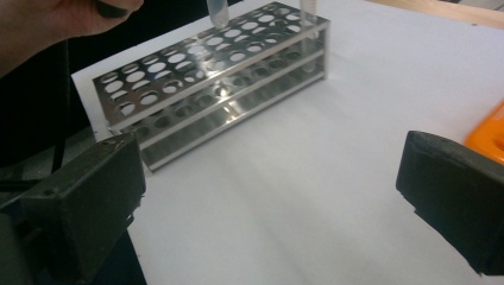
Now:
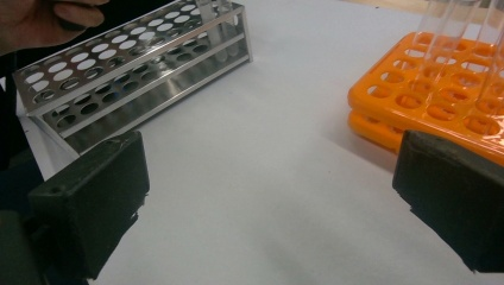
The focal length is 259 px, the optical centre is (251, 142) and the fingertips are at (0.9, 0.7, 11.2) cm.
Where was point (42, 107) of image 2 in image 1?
[123, 121]
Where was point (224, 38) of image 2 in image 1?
[302, 54]
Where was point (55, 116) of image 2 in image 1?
[129, 127]
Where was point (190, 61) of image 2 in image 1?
[263, 79]
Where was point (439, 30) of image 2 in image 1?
out of view
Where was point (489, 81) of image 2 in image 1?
out of view
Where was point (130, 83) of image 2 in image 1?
[203, 98]
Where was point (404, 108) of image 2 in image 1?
out of view
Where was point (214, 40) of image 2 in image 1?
[291, 57]
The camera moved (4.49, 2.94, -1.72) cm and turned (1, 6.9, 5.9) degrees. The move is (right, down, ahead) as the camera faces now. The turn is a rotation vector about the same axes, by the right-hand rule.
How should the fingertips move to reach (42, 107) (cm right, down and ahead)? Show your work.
Match in image 1: (123, 121)
Lens distortion: small
With the camera's turn undone = (123, 121) rotated by (-1, -6.9, -5.9) degrees = (80, 140)
Disparity in x = 80 - 42 = 38 px
Pixels from centre = 80 - 251 = -171 px
Depth = (focal length × move right - pixels from centre × move ahead) / disparity = (259 × 4.49 - (-171) × (-1.72)) / 38 = (1162.91 - 294.12) / 38 = 868.79 / 38 = 22.9 cm
Right of the camera ≈ -18.7 cm
Down from the camera ≈ -3.1 cm
From the fingertips = (right, down, depth) - fingertips = (-18.7, -3.1, 22.9) - (0.9, 0.7, 11.2) = (-19.6, -3.8, 11.7) cm
Is that point where the fingertips would close? no
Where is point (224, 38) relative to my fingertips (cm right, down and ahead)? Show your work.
Match in image 1: (302, 54)
Lens distortion: small
With the camera's turn undone = (302, 54) rotated by (-1, -6.9, -5.9) degrees = (261, 57)
Disparity in x = 261 - 224 = 37 px
Pixels from centre = 261 - 251 = 10 px
Depth = (focal length × move right - pixels from centre × move ahead) / disparity = (259 × 4.49 - 10 × (-1.72)) / 37 = (1162.91 - (-17.2)) / 37 = 1180.11 / 37 = 31.9 cm
Right of the camera = (x - centre x) × depth / focal length = (224 - 251) × 31.9 / 259 = -3.3 cm
Down from the camera = (y - centre y) × depth / focal length = (38 - 142) × 31.9 / 259 = -12.8 cm
From the fingertips = (right, down, depth) - fingertips = (-3.3, -12.8, 31.9) - (0.9, 0.7, 11.2) = (-4.2, -13.5, 20.7) cm
Is that point where the fingertips would close? no
